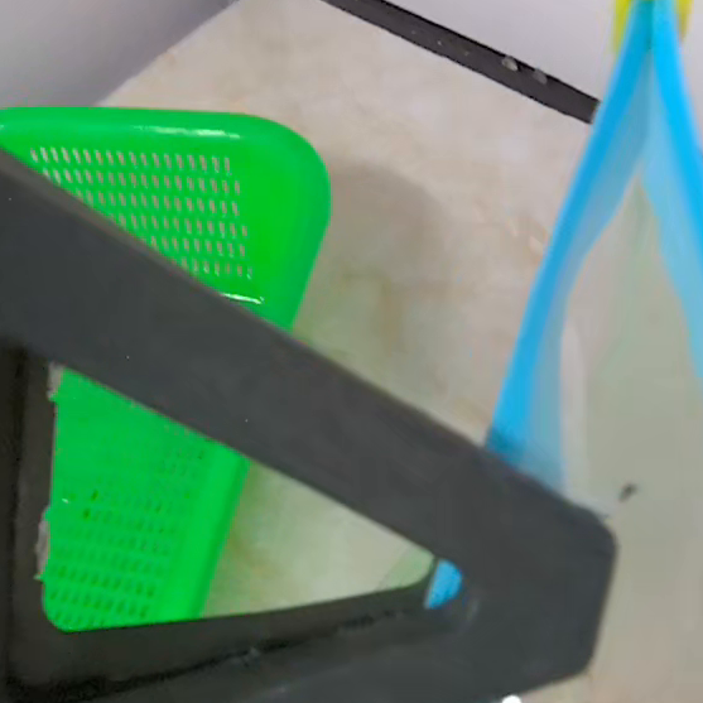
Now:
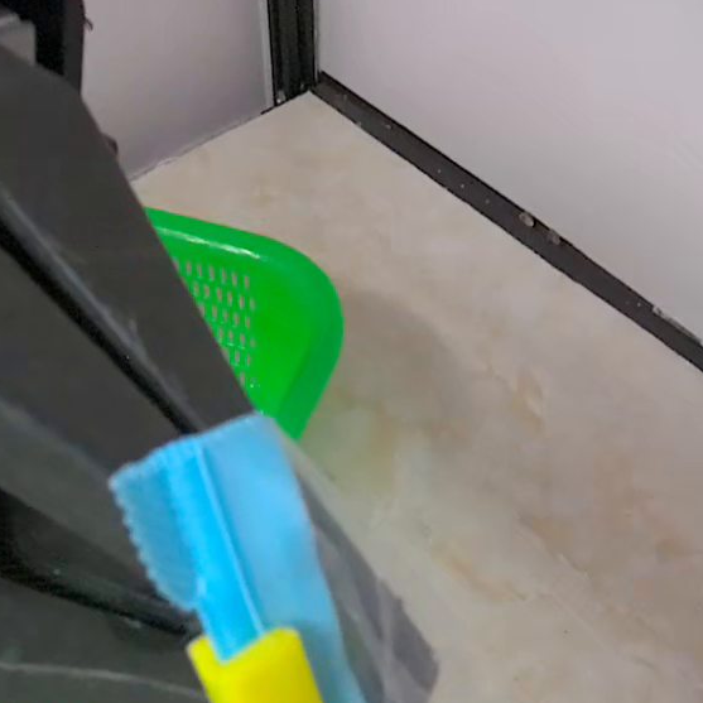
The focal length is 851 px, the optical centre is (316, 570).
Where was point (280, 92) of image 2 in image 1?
out of view
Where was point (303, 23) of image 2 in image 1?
out of view
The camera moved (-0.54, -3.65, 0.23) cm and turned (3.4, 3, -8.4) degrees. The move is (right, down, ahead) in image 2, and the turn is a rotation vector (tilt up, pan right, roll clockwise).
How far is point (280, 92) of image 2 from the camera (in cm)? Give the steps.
In image 1: out of view, so can't triangulate
Depth ≈ 76.0 cm
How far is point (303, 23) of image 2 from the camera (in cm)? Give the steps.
In image 1: out of view, so can't triangulate
Depth ≈ 71.9 cm
